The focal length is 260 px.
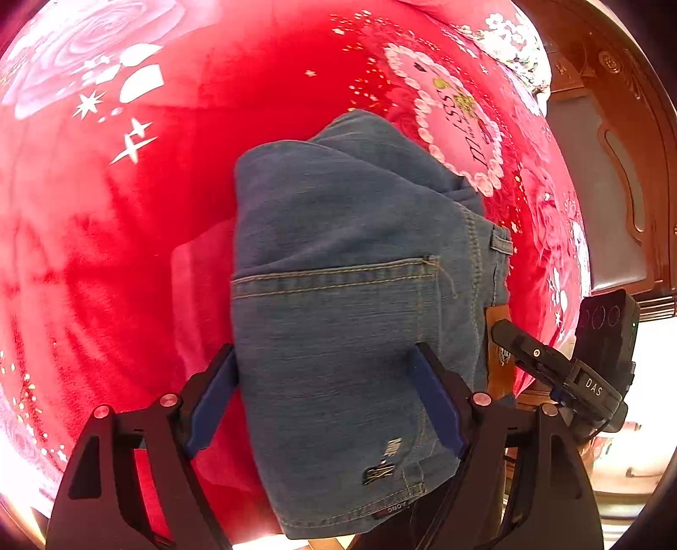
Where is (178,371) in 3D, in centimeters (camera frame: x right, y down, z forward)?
(-7.3, 4.7, 10.8)

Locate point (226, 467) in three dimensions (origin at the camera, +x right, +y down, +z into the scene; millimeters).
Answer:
(-55, 105, 108)

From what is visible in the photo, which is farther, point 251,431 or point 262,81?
point 262,81

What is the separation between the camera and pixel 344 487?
10.4 centimetres

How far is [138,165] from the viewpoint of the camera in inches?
4.30

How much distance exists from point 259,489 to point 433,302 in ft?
0.48

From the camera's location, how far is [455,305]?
0.13m

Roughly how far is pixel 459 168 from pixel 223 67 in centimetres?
23.0

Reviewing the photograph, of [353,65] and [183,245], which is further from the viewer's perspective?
[353,65]

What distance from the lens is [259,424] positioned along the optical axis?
97mm

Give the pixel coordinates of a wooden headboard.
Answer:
(613, 148)

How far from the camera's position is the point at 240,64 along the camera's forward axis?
0.14 meters

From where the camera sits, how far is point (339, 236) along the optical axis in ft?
0.35

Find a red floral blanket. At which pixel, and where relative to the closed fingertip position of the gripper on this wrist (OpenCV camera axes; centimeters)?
(126, 253), offset (-10.0, -4.7, -2.7)

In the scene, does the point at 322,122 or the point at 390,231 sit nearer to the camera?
the point at 390,231

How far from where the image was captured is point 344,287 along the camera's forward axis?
105 millimetres

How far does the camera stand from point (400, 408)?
111mm

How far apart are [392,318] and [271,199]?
2.88 inches

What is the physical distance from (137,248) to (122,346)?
0.165ft
